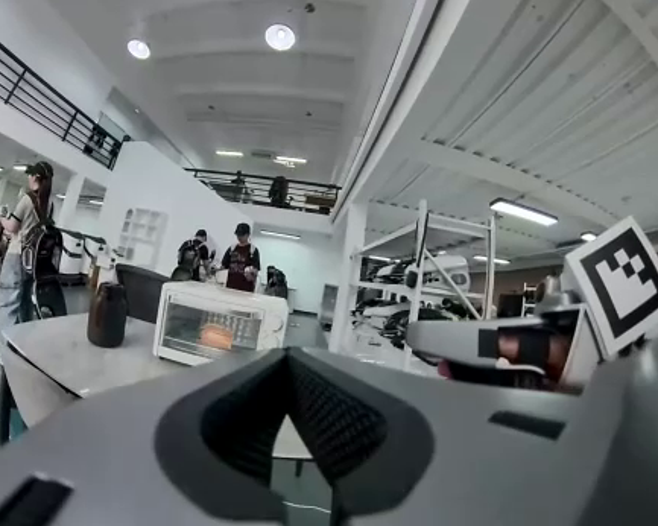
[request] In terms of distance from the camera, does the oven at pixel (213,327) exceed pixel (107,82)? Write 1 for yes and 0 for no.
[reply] 0
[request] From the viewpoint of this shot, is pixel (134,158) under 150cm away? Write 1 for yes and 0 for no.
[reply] 0
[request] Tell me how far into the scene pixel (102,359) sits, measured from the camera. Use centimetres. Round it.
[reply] 47cm
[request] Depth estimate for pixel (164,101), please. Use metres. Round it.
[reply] 4.27m
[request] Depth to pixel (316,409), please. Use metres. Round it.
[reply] 0.09m
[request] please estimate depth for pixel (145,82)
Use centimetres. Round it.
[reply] 341cm
